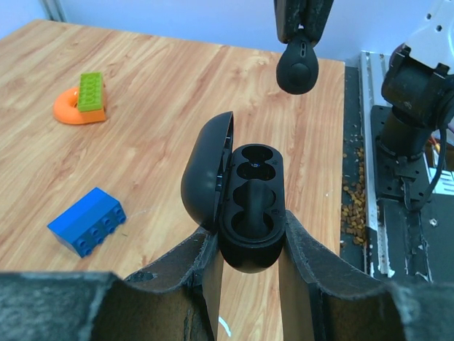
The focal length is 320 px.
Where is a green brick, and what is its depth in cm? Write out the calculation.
Pixel: (92, 84)
Edge pixels: (78, 91), (102, 92)
Apparent size = √((102 - 78)² + (92 - 91)²) = 24 px
Physical size ≈ 3.7 cm
Depth = focal length · physical size / apparent size = 320 · 3.7 / 24 = 49.3 cm
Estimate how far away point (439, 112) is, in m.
0.364
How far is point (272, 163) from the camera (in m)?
0.138
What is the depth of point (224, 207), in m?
0.116
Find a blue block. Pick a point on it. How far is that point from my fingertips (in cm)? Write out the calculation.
Where the fingertips would meet: pixel (252, 215), depth ≈ 14.9 cm
Blue block: pixel (81, 228), depth ≈ 32.2 cm
Forward = object depth - fingertip depth = 32.2 - 14.9 = 17.3 cm
Right of the fingertips ≈ -17.8 cm
Down from the fingertips ≈ 3.4 cm
Straight-line distance = √(forward² + right² + down²) = √(17.3² + (-17.8)² + 3.4²) = 25.1 cm
